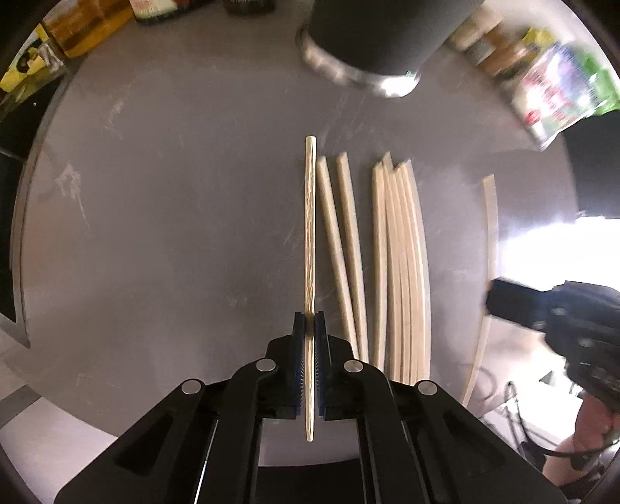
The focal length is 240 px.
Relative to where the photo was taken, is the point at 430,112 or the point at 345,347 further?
the point at 430,112

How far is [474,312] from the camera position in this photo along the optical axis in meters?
0.170

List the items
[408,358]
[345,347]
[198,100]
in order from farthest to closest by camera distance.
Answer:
[408,358] > [198,100] > [345,347]

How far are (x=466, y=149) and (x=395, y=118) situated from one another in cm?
7.8

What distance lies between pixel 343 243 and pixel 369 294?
3.7 centimetres

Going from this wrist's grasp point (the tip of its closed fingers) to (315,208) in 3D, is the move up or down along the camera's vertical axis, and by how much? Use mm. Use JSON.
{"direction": "up", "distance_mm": 63}

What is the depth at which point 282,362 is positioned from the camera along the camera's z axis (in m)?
0.083

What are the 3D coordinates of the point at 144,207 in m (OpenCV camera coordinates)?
(-0.103, -0.032, 0.120)

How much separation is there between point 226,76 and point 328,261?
0.494ft

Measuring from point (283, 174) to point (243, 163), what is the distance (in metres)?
0.025

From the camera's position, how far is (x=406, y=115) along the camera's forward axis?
153mm

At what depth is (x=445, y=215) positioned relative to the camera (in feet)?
0.525

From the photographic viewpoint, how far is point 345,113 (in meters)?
0.143

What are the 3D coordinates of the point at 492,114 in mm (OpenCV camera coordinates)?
(208, -166, 177)

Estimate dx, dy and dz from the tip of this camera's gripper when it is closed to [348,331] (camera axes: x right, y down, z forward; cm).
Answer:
(2.4, 1.1, 1.5)

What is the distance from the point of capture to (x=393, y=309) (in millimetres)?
151

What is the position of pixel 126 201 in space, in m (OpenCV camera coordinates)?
(-0.119, -0.037, 0.117)

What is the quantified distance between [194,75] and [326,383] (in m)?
0.204

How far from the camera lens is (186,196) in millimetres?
126

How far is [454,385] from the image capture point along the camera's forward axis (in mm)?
170

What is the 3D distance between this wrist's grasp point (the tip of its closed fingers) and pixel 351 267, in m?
0.042

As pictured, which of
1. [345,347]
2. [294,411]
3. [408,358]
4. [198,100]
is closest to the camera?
[294,411]

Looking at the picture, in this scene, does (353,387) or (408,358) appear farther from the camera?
(408,358)

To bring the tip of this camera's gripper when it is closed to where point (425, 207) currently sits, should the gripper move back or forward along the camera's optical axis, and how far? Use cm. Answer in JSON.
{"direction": "forward", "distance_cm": 2.5}

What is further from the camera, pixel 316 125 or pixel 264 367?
pixel 316 125

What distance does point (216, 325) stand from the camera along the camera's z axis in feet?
0.430

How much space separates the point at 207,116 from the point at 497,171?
0.260 m
